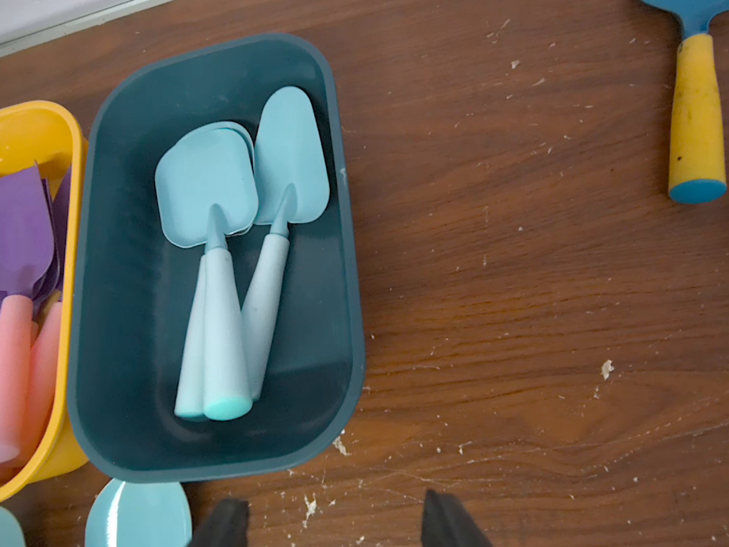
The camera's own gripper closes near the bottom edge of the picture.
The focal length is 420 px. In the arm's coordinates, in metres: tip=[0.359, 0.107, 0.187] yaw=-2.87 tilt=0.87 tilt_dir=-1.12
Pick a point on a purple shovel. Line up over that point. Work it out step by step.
Purple shovel: at (7, 240)
Going straight down, the gripper lands at: (386, 490)
Gap right in the picture ≈ -0.277 m
Gap up in the picture ≈ 0.159 m
Picture right, in the arm's axes = (cos(yaw), sin(yaw)) = (cos(-2.87), sin(-2.87)) = (-0.963, -0.268)
Picture up, in the arm's axes = (-sin(yaw), cos(yaw)) = (0.268, -0.963)
Move = gap right * picture right + gap up * picture up = -0.277 * (-0.963, -0.268) + 0.159 * (0.268, -0.963) = (0.309, -0.079) m
New position = tip + move = (0.359, 0.107) + (0.309, -0.079) = (0.668, 0.028) m
Length of the move = sqrt(0.309^2 + (-0.079)^2) = 0.319 m
Lined up before the move (within 0.02 m)? 0.319 >= 0.02, so no
